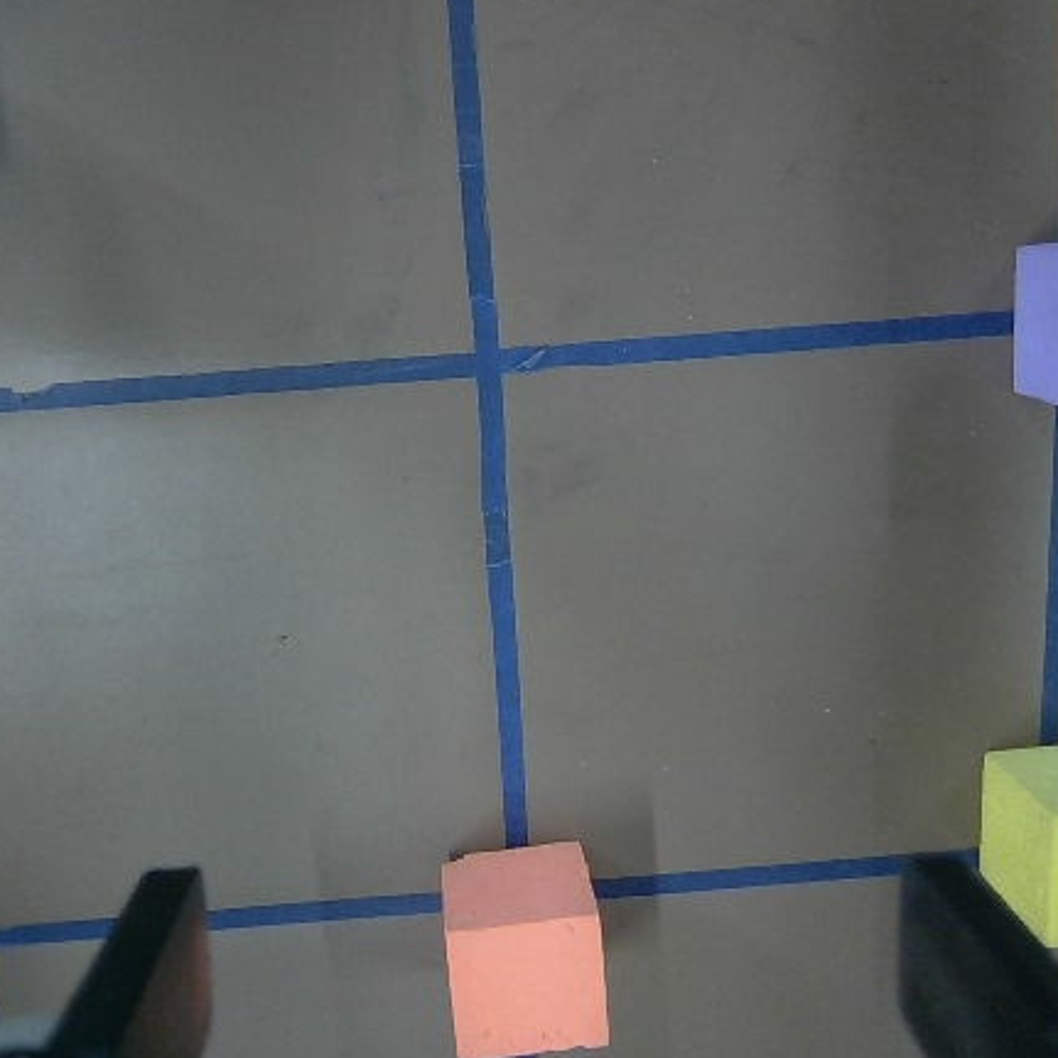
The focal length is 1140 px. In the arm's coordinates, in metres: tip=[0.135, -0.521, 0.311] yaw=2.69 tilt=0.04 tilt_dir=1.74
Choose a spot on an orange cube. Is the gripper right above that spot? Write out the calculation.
Orange cube: pixel (524, 936)
Going straight down, the gripper lands at: (473, 507)
Offset right in the picture ≈ 0.016 m
Offset up in the picture ≈ -0.160 m
Picture right, in the arm's axes = (cos(yaw), sin(yaw)) = (cos(2.69), sin(2.69)) = (-0.900, 0.436)
Picture up, in the arm's axes = (-sin(yaw), cos(yaw)) = (-0.436, -0.900)
Move = offset right × picture right + offset up × picture up = 0.016 × (-0.900, 0.436) + (-0.160) × (-0.436, -0.900) = (0.055, 0.151) m
Goal = tip + move = (0.135, -0.521) + (0.055, 0.151) = (0.190, -0.370) m
Distance to move = √(0.055² + 0.151²) = 0.161 m
Lined up (within 0.02 m)? 0.161 ≥ 0.02, so no
